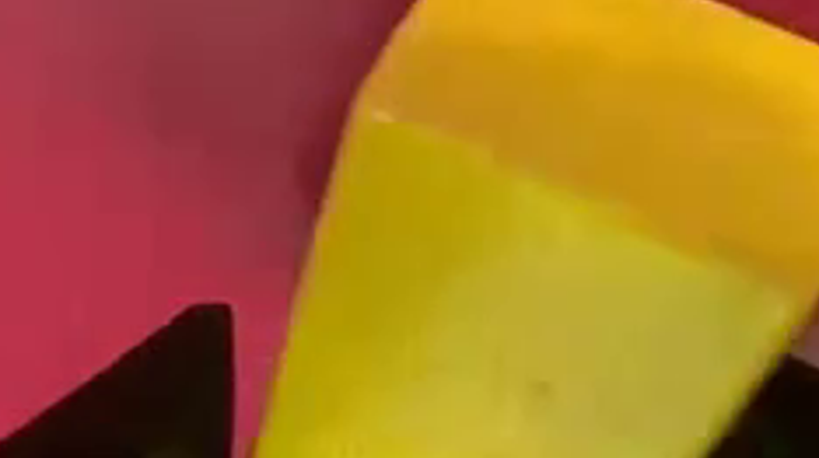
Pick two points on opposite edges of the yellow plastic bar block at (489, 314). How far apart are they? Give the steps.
True span ≈ 3.0 cm
Endpoints: (320, 235), (725, 425)
Span in the image = √((725 − 320)² + (425 − 235)²) = 447 px
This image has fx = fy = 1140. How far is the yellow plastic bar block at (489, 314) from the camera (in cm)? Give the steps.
Distance = focal length × true span / span in the image = 1140 × 3.0 / 447 = 7.7 cm
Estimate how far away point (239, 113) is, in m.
0.117
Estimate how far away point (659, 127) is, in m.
0.078
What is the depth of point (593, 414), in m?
0.078
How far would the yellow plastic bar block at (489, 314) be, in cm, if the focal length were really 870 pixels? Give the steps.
Distance = focal length × true span / span in the image = 870 × 3.0 / 447 = 5.8 cm
